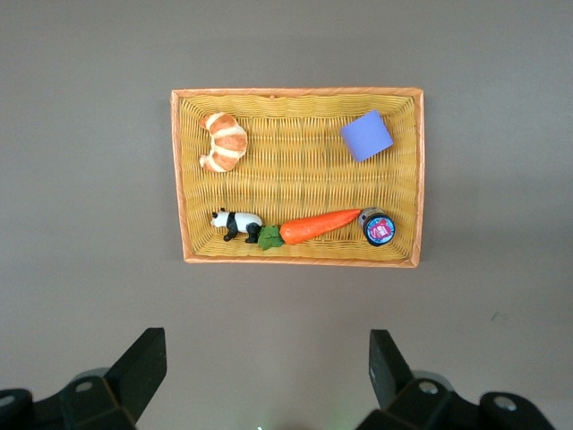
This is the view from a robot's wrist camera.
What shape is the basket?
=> Rectangular
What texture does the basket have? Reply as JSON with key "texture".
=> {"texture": "woven"}
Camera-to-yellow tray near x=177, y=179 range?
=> About 56 cm.
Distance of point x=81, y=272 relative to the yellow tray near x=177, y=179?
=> About 30 cm.
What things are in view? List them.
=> Basket, croissant, blue block, toy panda, carrot, small dark jar, black gripper fingers
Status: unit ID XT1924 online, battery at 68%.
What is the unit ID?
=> The unit ID is XT1924.
